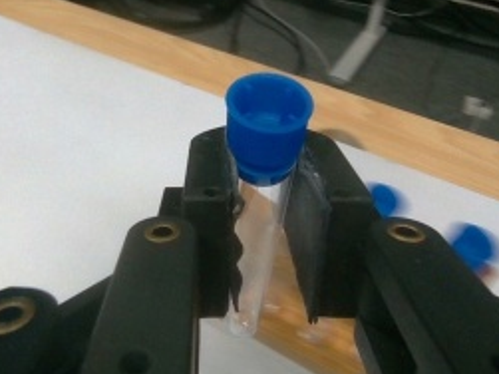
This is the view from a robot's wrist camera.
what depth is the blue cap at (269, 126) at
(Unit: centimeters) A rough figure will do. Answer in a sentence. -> The camera is separated from the blue cap at (269, 126) by 8 cm.
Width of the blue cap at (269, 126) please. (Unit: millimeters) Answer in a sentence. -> To fit around the blue cap at (269, 126), the fingers should spread 13 mm.
